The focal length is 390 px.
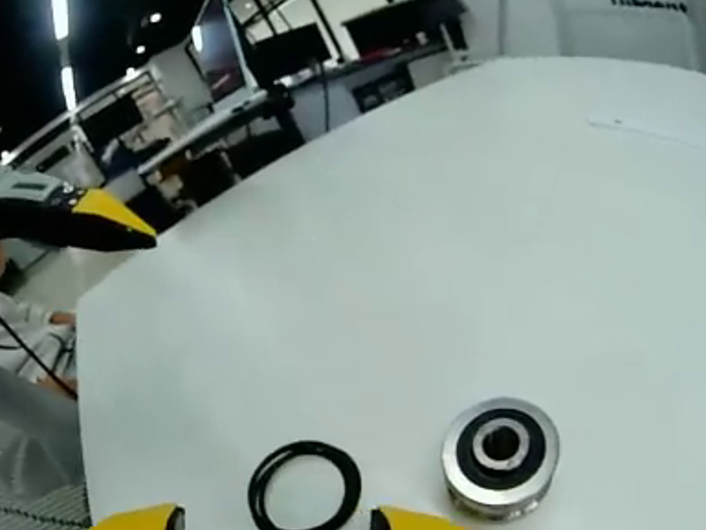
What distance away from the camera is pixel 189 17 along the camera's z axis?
11.656ft

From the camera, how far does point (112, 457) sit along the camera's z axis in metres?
0.180

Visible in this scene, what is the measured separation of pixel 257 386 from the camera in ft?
0.661

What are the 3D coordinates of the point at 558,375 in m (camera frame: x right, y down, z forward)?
(0.092, 0.044, 0.148)

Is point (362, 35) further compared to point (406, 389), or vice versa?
point (362, 35)

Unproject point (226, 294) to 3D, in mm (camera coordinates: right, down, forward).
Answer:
(-102, 23, 303)

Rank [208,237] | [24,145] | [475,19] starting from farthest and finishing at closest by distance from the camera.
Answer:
[24,145] → [475,19] → [208,237]

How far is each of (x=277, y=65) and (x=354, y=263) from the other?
239.1cm

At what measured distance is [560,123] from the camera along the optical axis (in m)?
0.395

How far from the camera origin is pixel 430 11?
1950 mm

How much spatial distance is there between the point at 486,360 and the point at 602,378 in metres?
0.057

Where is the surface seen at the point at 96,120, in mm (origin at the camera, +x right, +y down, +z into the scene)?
(-2096, -1342, 2631)

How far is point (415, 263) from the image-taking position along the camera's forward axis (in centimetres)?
25.2

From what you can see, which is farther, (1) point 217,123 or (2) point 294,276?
(1) point 217,123

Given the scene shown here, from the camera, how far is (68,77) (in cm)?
310.3

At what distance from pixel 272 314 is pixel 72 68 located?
15.155 feet

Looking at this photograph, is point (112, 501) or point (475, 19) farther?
point (475, 19)

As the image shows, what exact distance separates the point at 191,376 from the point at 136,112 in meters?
3.441

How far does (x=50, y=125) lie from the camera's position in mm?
3292

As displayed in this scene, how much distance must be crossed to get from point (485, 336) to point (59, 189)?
0.763 ft

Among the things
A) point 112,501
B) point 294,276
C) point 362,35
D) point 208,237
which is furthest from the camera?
point 362,35

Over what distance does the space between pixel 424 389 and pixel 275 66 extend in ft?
8.237

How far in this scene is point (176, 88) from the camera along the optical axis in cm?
394.8
